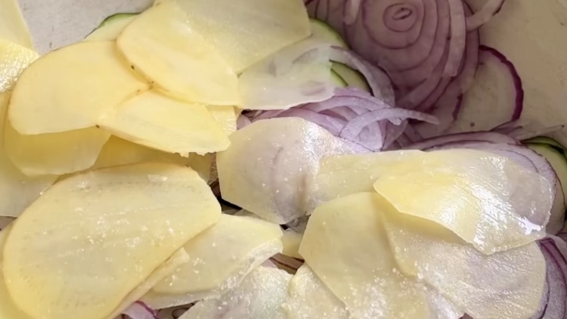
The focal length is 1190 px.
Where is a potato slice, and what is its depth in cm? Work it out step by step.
Position in the image: (103, 240)
Edge pixels: (13, 293), (202, 181)
Span in the image = √((202 − 13)² + (293 − 181)²) = 220 px
Actual span ≈ 7.6 cm
Depth = focal length × actual span / span in the image = 1190 × 7.6 / 220 = 41.1 cm
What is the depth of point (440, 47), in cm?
50.2
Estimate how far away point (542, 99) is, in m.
0.494
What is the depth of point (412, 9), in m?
0.504
